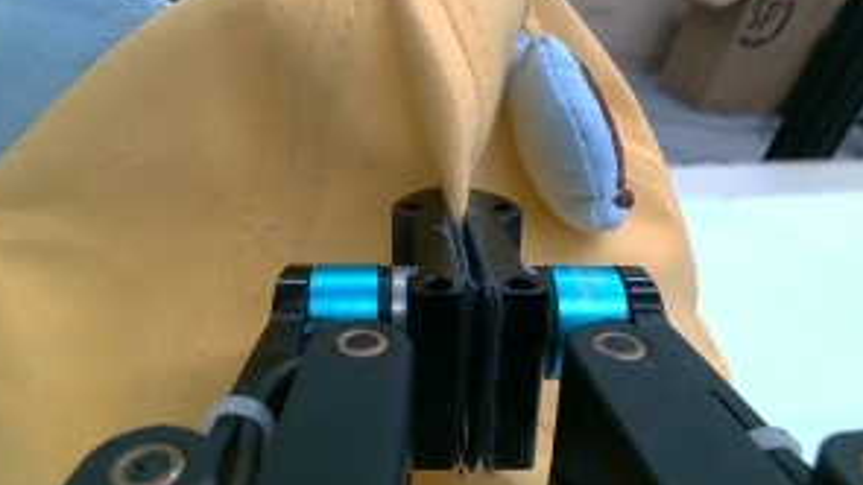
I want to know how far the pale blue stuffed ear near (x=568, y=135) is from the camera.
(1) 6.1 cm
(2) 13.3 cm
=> 2
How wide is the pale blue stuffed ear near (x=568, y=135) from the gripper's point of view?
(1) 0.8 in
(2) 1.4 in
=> 1
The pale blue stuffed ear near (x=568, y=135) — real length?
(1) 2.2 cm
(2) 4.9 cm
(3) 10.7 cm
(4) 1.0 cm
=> 2
